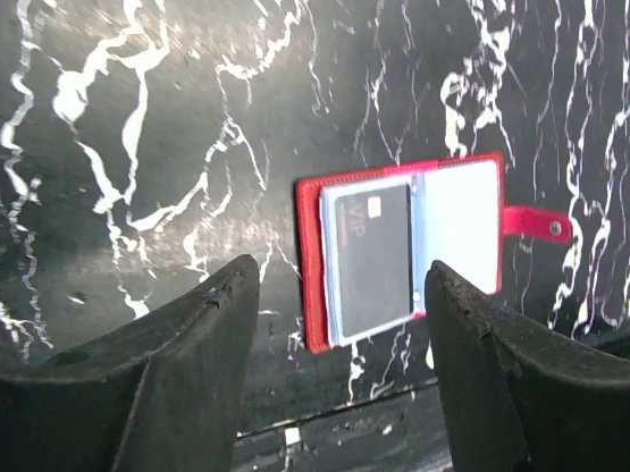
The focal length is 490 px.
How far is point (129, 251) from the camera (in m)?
0.254
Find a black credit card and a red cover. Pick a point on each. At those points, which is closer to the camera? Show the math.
Black credit card: pixel (371, 213), depth ~ 30.9 cm
Red cover: pixel (528, 221), depth ~ 36.8 cm
Compare the depths: 30.9 < 36.8
Closer to the camera: black credit card
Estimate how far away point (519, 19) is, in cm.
35.7
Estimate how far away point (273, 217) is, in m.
0.288
